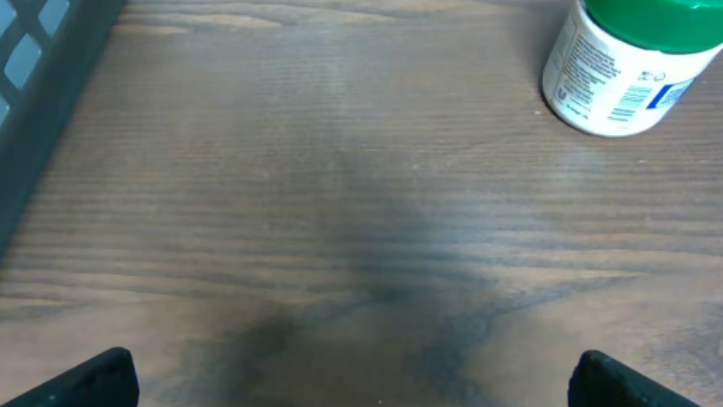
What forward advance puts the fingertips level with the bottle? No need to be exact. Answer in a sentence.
Along where the gripper points, the separation between its tips and the bottle is 13 centimeters.

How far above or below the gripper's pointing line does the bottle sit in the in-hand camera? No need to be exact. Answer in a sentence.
To line the gripper up with the bottle in its own frame, it must move 6 centimeters up.

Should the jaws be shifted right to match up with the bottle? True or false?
true

